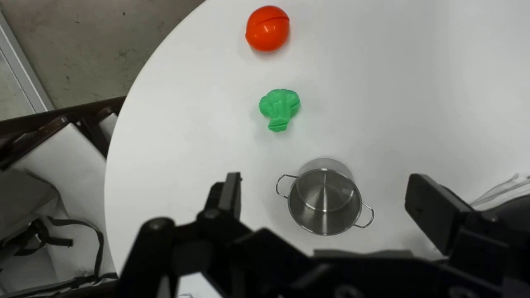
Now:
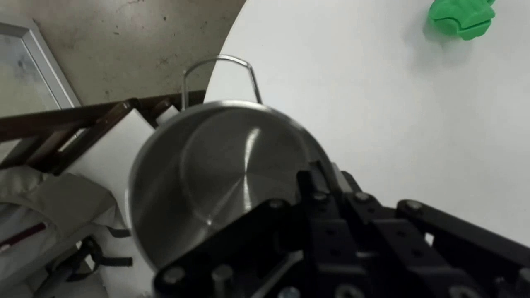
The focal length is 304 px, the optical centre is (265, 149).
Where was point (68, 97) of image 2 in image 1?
[30, 79]
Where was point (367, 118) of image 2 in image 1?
[227, 167]
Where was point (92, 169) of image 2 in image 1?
[37, 167]
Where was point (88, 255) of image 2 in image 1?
[36, 235]
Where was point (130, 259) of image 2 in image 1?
[71, 240]
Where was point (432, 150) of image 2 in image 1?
[269, 195]
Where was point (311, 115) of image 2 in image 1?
[189, 159]
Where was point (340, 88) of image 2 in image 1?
[209, 143]
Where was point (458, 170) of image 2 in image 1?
[284, 210]
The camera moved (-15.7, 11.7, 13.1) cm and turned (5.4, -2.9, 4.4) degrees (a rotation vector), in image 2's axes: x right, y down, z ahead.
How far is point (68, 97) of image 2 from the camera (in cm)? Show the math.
Match in image 1: (30, 79)
Lens distortion: small
Corrected for the turn = (30, 79) rotated by (-5.4, 2.9, -4.4) degrees = (53, 127)
Disparity in y = 127 - 97 = 30 px
Pixels from centre = 127 - 149 = -22 px
Depth = (focal length * move down - pixels from centre * move ahead) / disparity = (304 * 11.7 - (-22) * 13.1) / 30 = (3556.8 - (-288.2)) / 30 = 3845 / 30 = 128.2 cm
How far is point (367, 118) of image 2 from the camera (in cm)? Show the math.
Match in image 1: (227, 167)
Lens distortion: small
Corrected for the turn = (227, 167) rotated by (-5.4, 2.9, -4.4) degrees = (245, 198)
Disparity in x = 245 - 367 = -122 px
Pixels from centre = 245 - 265 = -20 px
Depth = (focal length * move right - pixels from centre * move ahead) / disparity = (304 * (-15.7) - (-20) * 13.1) / (-122) = (-4772.8 - (-262)) / (-122) = -4510.8 / (-122) = 37.0 cm
